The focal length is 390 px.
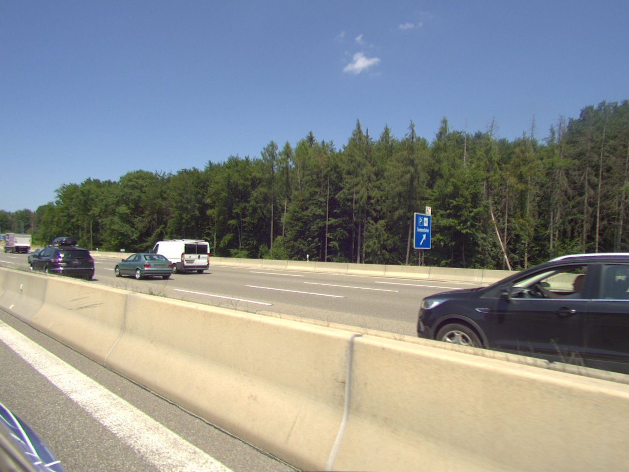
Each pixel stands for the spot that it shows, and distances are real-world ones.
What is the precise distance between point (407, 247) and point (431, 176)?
11775mm

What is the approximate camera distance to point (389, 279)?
26496mm

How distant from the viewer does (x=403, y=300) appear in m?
14.3

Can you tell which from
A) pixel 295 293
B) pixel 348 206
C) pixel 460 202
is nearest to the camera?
pixel 295 293

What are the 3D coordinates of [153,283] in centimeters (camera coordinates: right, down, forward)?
(-801, 229, 1993)

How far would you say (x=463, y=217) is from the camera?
47.3 metres

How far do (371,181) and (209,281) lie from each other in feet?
165

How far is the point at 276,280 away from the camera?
23501 millimetres

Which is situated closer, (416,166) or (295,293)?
(295,293)

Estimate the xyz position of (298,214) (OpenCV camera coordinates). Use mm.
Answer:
(-2673, -3487, 67609)

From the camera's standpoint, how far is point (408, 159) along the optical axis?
53.4 metres

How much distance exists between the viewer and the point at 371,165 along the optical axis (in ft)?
218

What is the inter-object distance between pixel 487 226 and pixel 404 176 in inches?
522

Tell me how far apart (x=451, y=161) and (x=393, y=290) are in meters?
37.5

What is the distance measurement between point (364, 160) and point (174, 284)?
53328 millimetres

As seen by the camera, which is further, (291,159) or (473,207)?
(291,159)

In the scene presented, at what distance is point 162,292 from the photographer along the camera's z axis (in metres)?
15.2

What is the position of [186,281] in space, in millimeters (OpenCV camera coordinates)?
(-6377, 2234, 19987)

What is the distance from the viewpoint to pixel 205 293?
49.9 ft

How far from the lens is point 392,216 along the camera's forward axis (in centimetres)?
6189

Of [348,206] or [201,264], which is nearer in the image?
[201,264]

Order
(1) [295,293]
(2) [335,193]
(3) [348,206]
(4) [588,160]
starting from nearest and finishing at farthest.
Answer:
(1) [295,293] → (4) [588,160] → (3) [348,206] → (2) [335,193]

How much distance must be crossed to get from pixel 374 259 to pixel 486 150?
2141cm
